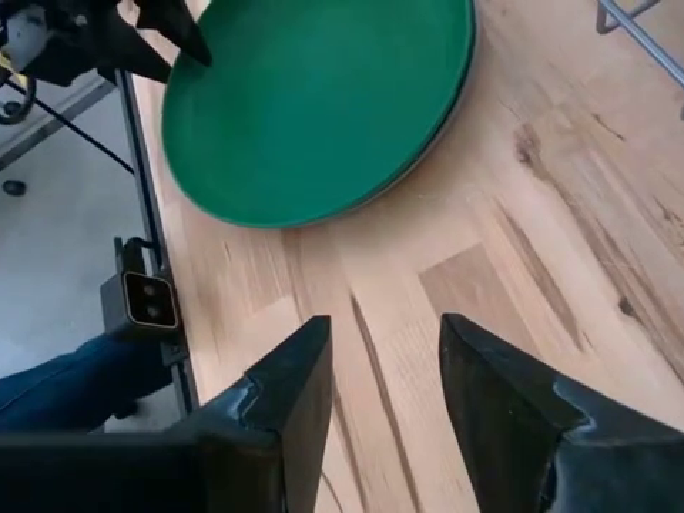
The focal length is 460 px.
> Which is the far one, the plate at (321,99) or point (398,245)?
The plate at (321,99).
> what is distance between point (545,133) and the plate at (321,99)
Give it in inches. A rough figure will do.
6 in.
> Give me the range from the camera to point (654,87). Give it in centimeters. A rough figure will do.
26 cm.
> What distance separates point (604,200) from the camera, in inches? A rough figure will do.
10 in.
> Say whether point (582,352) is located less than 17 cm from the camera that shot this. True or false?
False.
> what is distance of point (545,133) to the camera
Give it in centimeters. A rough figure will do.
28 cm.
